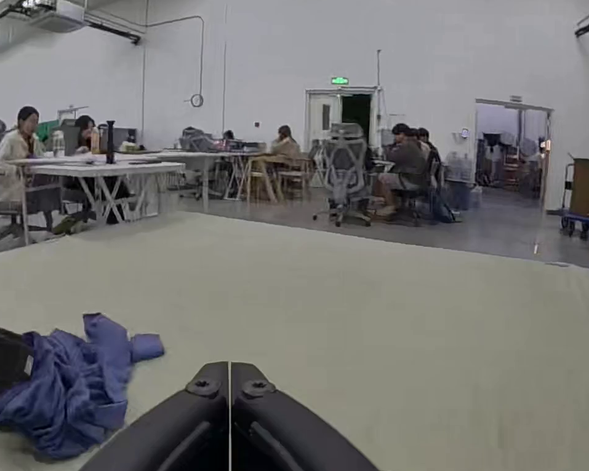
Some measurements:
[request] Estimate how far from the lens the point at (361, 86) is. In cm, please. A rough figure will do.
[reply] Its depth is about 665 cm.
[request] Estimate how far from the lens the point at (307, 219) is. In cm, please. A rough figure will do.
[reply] Its depth is about 432 cm.
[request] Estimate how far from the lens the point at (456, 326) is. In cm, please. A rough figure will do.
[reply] Its depth is about 71 cm.
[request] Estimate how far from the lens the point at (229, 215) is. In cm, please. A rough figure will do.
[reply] Its depth is about 418 cm.
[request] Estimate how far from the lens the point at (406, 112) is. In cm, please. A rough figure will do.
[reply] Its depth is about 655 cm.
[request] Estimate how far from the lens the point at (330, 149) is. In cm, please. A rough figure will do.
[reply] Its depth is about 384 cm.
